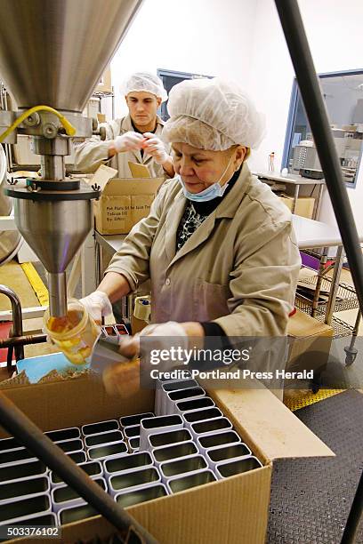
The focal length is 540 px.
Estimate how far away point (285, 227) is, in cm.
134.1
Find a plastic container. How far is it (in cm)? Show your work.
Location: (73, 332)
Opposite edges: (68, 301), (84, 363)
Apparent size = sqrt((84 - 68)^2 + (363 - 301)^2) = 64 px
Actual size: about 12.7 cm
Depth = focal length * actual size / apparent size = 540 * 12.7 / 64 = 107.2 cm
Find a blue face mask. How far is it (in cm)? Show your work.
Location: (206, 192)
Opposite edges: (185, 196), (227, 183)
Apparent size = sqrt((227 - 185)^2 + (196 - 183)^2) = 44 px
Actual size: about 11.9 cm
Depth = focal length * actual size / apparent size = 540 * 11.9 / 44 = 146.0 cm
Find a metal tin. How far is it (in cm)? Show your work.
Location: (69, 495)
Opposite edges: (52, 501), (105, 482)
Apparent size = sqrt((105 - 52)^2 + (501 - 482)^2) = 56 px
Actual size: about 9.4 cm
Depth = focal length * actual size / apparent size = 540 * 9.4 / 56 = 90.6 cm
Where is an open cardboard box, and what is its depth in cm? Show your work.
Location: (123, 199)
Opposite edges: (96, 229), (147, 168)
Apparent size = sqrt((147 - 96)^2 + (229 - 168)^2) = 80 px
Actual size: about 36.4 cm
Depth = focal length * actual size / apparent size = 540 * 36.4 / 80 = 245.7 cm
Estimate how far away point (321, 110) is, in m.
0.68
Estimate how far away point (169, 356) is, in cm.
120.9
